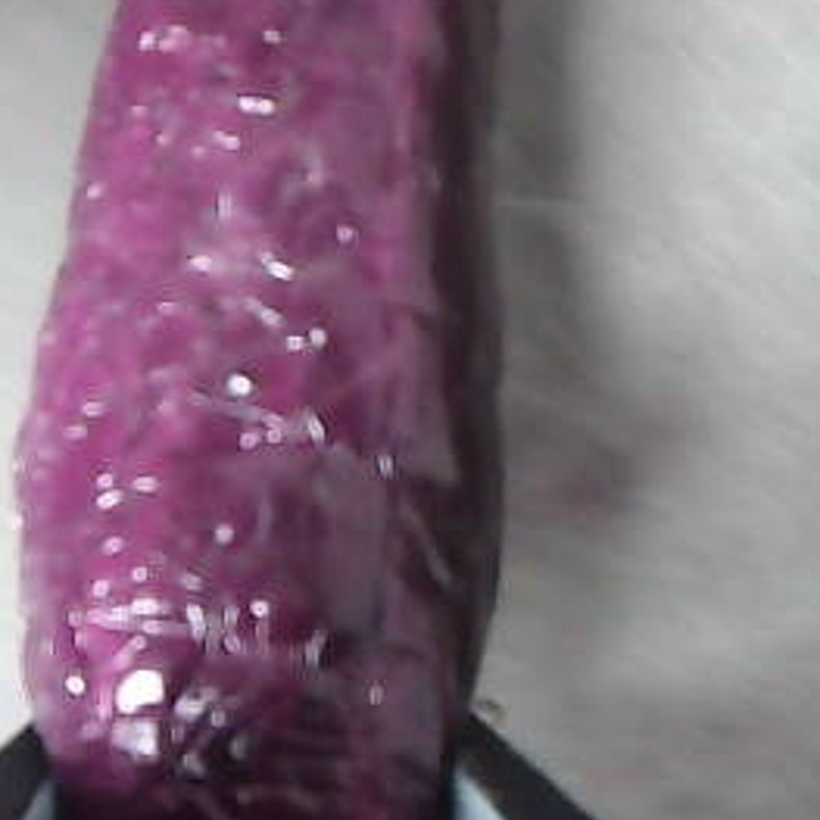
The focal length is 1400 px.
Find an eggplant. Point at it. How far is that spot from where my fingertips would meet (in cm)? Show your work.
Where the fingertips would meet: at (260, 746), depth ≈ 13.4 cm
Eggplant: at (260, 456), depth ≈ 10.8 cm
Ahead = object depth - fingertip depth = 10.8 - 13.4 = -2.6 cm
Right of the fingertips ≈ 0.0 cm
Down from the fingertips ≈ -2.7 cm
Total distance = √(ahead² + right² + down²) = √((-2.6)² + 0.0² + (-2.7)²) = 3.7 cm
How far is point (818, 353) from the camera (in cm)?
15.6
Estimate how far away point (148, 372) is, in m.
0.112
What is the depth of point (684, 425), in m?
0.158
